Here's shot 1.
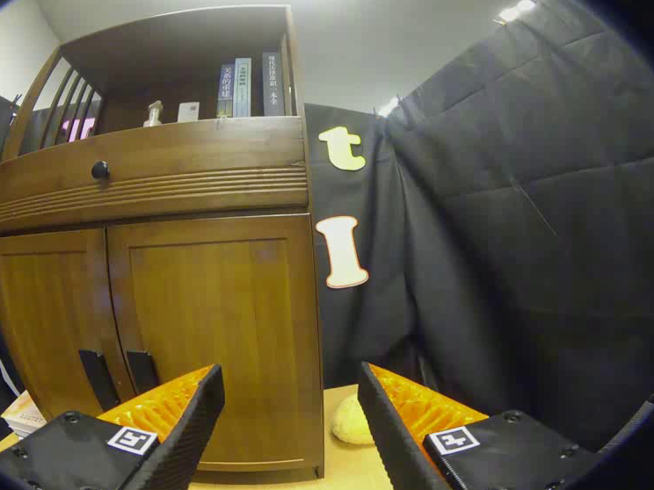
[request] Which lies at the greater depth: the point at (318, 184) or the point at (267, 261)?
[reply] the point at (318, 184)
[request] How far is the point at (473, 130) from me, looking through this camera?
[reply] 0.798 m
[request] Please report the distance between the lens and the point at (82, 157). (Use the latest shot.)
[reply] 0.269 m
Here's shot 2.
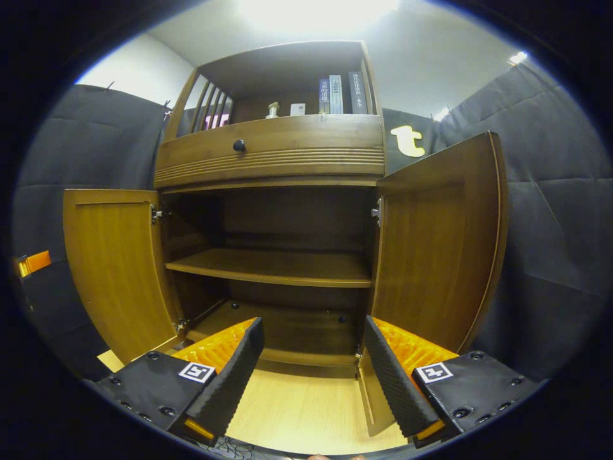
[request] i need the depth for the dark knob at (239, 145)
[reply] 0.362 m
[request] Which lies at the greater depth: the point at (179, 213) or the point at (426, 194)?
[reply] the point at (179, 213)
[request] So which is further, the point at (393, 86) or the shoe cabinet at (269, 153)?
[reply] the point at (393, 86)
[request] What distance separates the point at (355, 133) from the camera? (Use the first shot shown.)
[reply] 1.207 m
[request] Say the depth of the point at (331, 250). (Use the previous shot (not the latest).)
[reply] 1.024 m
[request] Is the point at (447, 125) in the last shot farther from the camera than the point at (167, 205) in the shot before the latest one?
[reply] yes
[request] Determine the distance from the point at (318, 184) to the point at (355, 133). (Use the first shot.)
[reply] 0.378 m
